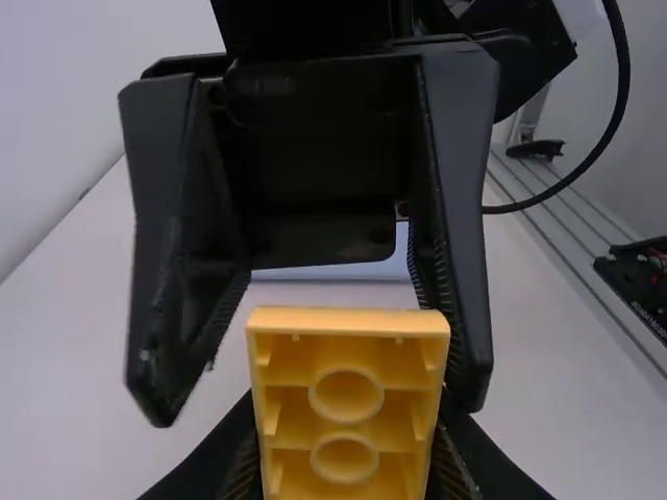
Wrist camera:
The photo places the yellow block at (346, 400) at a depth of eight centimetres.
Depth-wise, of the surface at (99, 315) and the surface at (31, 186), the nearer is the surface at (99, 315).
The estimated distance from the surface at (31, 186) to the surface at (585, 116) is ninety-seven centimetres.
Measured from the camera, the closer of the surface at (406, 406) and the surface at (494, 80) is the surface at (406, 406).
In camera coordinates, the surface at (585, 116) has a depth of eighty-four centimetres.
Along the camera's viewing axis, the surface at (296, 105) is eleven centimetres out.
